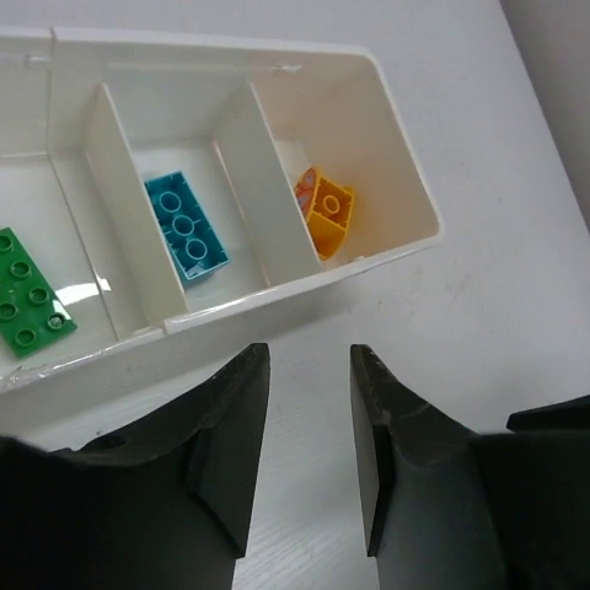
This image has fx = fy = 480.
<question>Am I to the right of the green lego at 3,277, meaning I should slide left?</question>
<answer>yes</answer>
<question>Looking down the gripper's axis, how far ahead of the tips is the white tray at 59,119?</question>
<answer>15.3 centimetres</answer>
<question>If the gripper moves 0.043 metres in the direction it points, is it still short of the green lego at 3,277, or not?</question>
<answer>yes</answer>
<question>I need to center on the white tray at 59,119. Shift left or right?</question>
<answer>left</answer>
